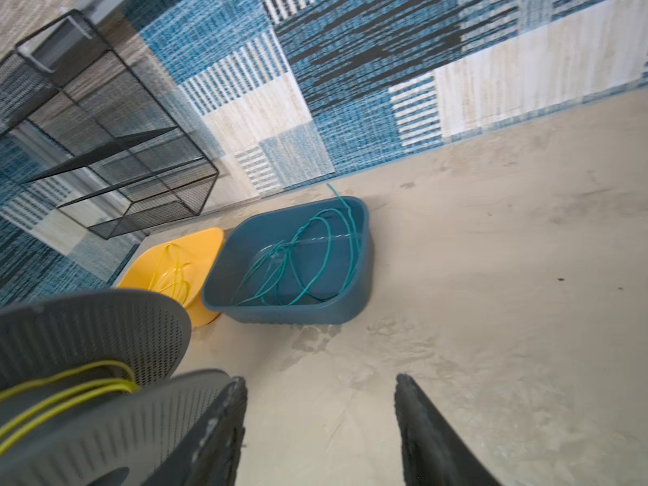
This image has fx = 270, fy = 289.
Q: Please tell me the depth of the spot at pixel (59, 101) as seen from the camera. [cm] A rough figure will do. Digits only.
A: 56
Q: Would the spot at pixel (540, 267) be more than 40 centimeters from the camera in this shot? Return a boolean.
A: false
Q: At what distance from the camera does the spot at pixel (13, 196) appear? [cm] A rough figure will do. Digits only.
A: 60
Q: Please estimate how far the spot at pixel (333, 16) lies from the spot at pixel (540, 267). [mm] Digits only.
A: 407
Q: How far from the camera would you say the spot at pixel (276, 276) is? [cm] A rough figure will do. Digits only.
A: 44
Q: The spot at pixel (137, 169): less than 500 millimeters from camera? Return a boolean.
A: false
